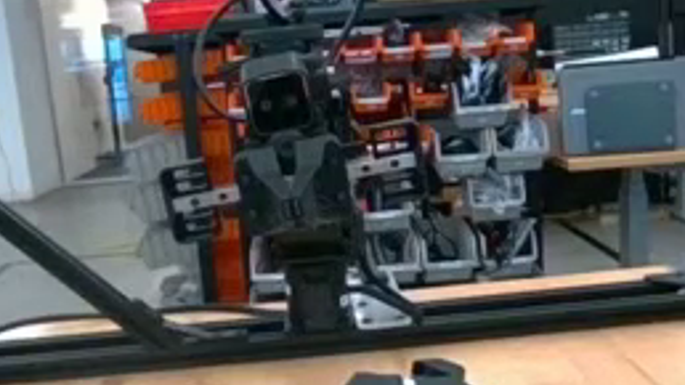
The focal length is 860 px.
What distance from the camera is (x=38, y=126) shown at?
15.909ft

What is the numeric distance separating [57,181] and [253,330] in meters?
4.48

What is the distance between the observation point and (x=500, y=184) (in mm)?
2185

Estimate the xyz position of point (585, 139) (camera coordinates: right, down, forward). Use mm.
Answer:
(617, -132, 2223)

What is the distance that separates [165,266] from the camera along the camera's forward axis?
2.69m

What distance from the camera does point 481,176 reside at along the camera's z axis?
217.7 centimetres

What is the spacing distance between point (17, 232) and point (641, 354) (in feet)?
1.71

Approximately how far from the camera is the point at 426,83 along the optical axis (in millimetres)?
2203

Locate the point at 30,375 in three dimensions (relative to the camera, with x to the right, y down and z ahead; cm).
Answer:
(-27.5, 16.1, 73.8)

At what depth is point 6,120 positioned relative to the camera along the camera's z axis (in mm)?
4812

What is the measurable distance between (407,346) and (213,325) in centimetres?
18.5

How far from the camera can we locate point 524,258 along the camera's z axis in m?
2.27

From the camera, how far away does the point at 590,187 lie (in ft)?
9.46

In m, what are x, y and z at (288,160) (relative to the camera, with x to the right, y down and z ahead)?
(-0.037, -0.020, 0.573)

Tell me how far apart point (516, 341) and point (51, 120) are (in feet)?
14.94

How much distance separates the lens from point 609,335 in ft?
2.39

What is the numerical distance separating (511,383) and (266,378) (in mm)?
198
